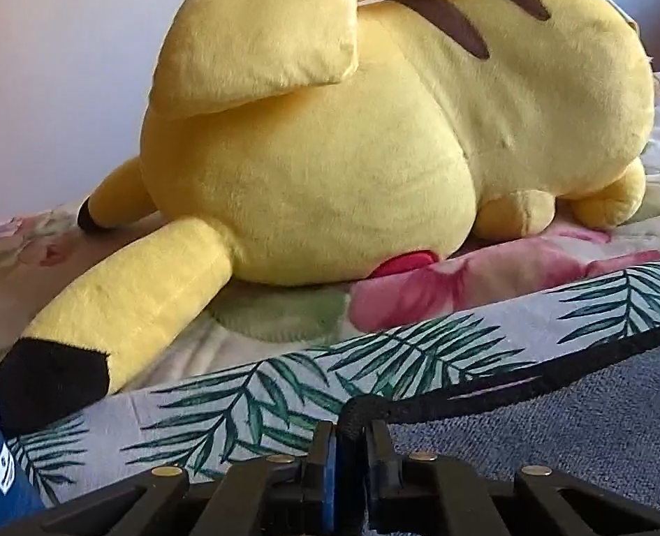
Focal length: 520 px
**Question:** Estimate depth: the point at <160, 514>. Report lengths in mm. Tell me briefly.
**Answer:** About 77 mm from the camera.

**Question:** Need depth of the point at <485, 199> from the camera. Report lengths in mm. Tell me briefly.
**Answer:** I'd estimate 338 mm.

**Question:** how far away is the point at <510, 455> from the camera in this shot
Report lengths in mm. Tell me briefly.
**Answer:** Its depth is about 161 mm.

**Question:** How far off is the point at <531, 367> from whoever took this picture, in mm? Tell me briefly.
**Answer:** Estimated at 206 mm.

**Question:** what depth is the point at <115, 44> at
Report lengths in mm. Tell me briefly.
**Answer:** Maybe 1178 mm.

